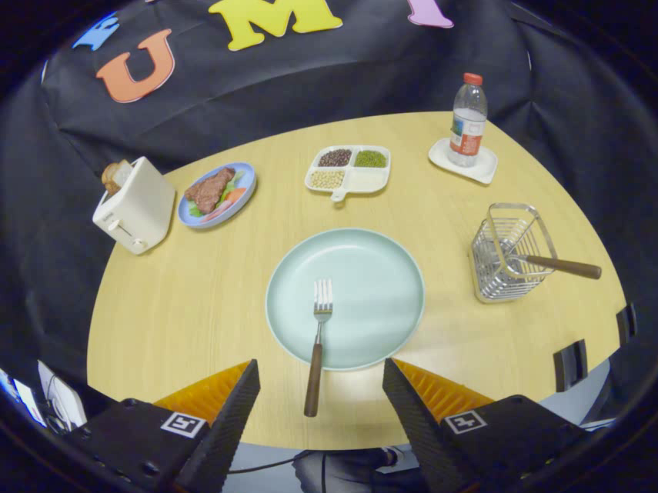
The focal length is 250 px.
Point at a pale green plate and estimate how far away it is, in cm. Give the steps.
Position in the image: (382, 281)
Edges: (265, 299), (424, 299)
Span in the image = 424 - 265 = 159 px
Real span: about 20.0 cm
Distance = focal length * real span / span in the image = 250 * 20.0 / 159 = 31.4 cm
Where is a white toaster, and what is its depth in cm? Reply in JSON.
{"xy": [135, 204], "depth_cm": 36.9}
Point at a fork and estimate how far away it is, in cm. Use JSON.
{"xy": [318, 336], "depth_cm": 28.0}
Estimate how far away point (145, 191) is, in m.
0.406
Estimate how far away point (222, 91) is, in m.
0.547
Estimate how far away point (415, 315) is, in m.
0.266
